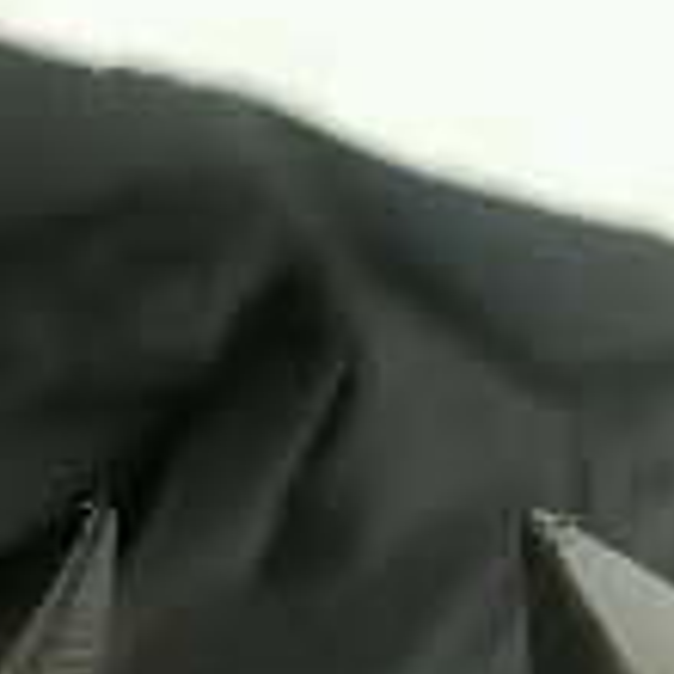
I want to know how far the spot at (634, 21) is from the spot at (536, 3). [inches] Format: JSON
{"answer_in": 1.7}
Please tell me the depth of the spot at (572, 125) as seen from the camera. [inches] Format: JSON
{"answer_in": 13.4}
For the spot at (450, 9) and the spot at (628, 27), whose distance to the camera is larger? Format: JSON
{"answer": "spot at (628, 27)"}
